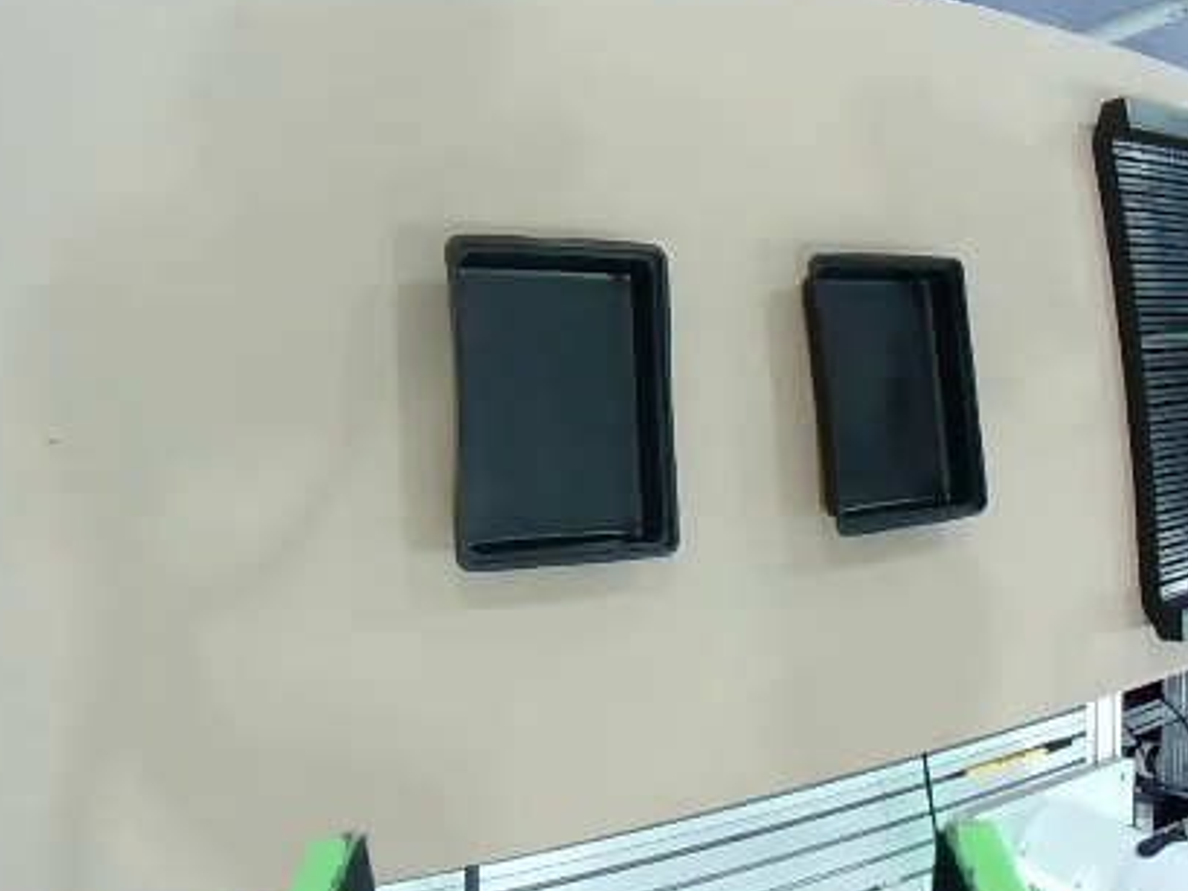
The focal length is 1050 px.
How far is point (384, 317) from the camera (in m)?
0.58
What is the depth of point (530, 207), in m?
0.61
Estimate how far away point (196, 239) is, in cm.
52.9
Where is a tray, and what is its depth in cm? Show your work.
Location: (890, 326)
Opposite edges: (882, 256), (908, 527)
Size in the image = √((908 − 882)² + (527 − 256)²) = 272 px
Actual size ≈ 19.2 cm
Distance = focal length × actual size ÷ size in the image = 1050 × 19.2 ÷ 272 = 74.1 cm
